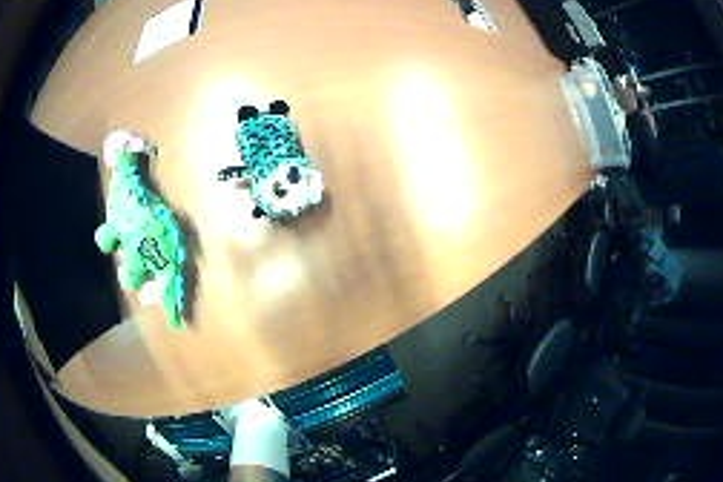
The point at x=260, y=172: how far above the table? About 5.6cm.
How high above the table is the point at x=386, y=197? About 0.0cm.
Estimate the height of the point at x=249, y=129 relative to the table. About 6.4cm.
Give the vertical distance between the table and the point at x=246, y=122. About 6.1cm.
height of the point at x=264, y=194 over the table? About 6.9cm.
